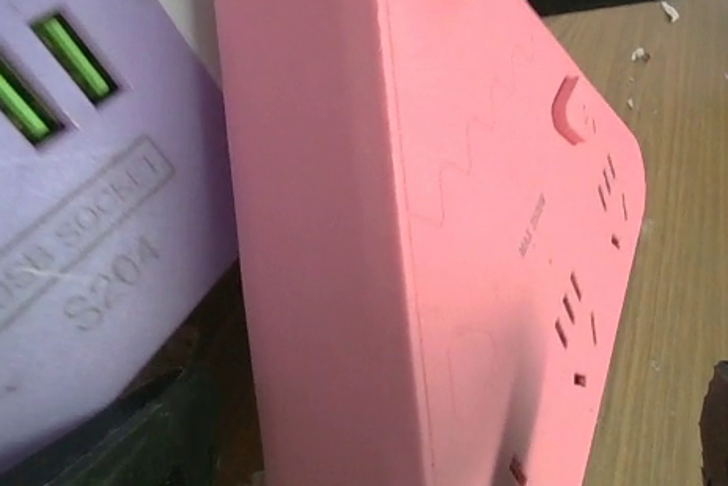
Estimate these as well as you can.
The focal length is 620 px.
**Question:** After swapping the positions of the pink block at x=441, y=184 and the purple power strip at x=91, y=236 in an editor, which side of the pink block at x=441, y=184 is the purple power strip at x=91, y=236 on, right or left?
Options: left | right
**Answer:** right

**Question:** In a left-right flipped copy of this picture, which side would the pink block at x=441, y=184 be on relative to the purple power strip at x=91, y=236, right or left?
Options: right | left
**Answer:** left

